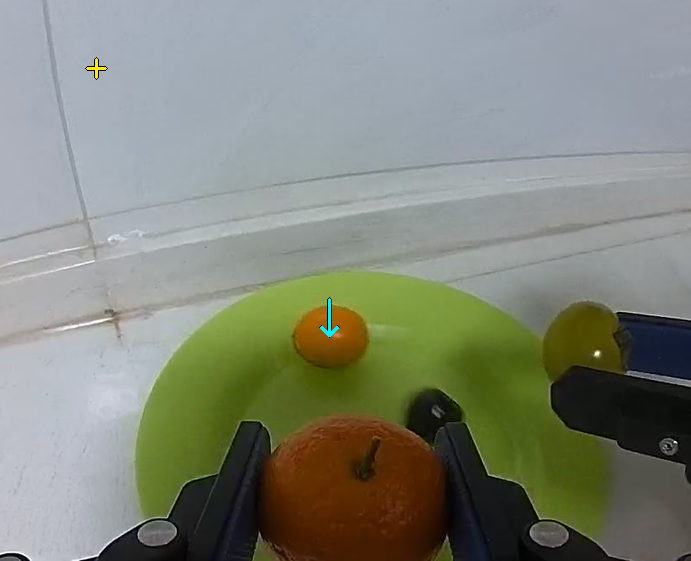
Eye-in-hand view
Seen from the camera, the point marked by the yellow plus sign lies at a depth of 21.9 centimetres.
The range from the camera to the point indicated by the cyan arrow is 25.8 centimetres.
